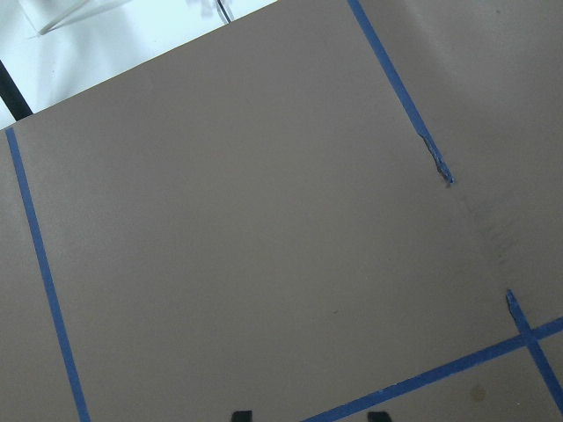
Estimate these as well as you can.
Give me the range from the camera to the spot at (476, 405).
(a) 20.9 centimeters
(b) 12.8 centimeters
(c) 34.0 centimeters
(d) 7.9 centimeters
c
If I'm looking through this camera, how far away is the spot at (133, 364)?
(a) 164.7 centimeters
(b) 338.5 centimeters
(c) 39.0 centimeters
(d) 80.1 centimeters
c
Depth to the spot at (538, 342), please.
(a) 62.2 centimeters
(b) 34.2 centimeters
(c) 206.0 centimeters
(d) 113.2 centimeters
b
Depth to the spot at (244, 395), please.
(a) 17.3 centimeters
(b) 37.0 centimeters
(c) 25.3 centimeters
b
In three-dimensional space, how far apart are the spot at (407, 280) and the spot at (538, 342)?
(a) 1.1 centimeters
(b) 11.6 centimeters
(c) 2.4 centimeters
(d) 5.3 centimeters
b
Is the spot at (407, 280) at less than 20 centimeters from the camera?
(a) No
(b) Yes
a
